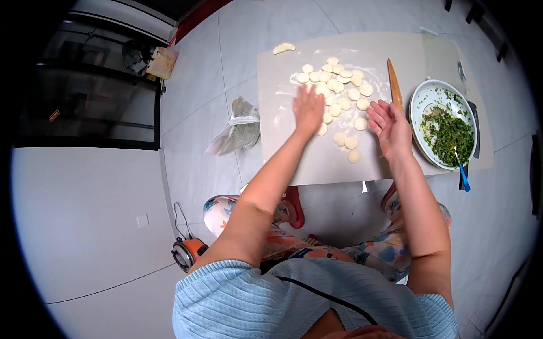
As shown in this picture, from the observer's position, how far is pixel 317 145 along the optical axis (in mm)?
461

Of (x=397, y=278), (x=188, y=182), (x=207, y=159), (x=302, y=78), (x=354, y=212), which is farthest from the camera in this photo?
(x=188, y=182)

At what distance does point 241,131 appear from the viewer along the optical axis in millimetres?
730

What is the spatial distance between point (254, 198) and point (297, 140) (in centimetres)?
16.9

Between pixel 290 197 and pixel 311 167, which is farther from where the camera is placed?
pixel 290 197

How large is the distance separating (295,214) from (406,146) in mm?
582

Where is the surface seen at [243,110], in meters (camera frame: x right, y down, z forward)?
(-0.152, -0.279, 0.719)

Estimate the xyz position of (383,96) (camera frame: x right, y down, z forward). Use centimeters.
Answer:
(28.8, -21.5, 38.1)

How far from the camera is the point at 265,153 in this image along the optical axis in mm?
541

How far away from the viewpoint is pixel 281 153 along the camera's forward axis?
1.291 feet

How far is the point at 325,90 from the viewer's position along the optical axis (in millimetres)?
432

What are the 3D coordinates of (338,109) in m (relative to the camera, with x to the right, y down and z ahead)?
(0.164, -0.177, 0.434)

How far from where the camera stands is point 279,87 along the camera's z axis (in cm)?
50.2

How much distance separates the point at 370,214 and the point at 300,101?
1.936ft

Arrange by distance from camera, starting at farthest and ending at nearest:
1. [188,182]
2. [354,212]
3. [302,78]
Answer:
[188,182] > [354,212] > [302,78]

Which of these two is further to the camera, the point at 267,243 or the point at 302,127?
the point at 267,243

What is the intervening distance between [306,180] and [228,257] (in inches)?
12.30

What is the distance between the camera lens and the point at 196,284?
0.172 metres

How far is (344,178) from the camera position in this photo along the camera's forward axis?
1.429 ft

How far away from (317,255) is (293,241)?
0.111 meters

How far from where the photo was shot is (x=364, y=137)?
415 millimetres

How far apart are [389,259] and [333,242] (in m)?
0.479

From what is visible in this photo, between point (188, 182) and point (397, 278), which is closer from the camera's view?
point (397, 278)
